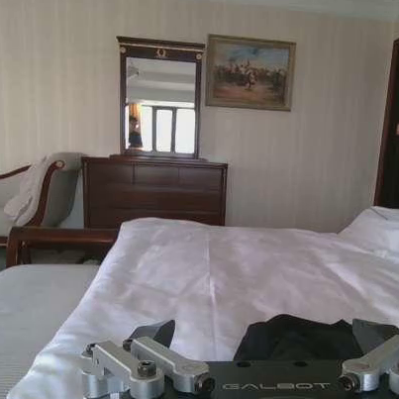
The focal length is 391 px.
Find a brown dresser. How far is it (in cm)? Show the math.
Location: (154, 190)
Opposite edges: (83, 192), (226, 186)
Size in the image = √((226 − 83)² + (192 − 186)²) = 143 px
Physical size ≈ 113.9 cm
Depth = focal length × physical size ÷ size in the image = 391 × 113.9 ÷ 143 = 311.4 cm
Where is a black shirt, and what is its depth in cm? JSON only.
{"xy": [297, 336], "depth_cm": 66.5}
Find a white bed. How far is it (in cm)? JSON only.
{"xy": [252, 271], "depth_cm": 111.5}
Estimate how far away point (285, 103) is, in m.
3.634
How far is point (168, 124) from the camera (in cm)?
350.1
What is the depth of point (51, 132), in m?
3.404
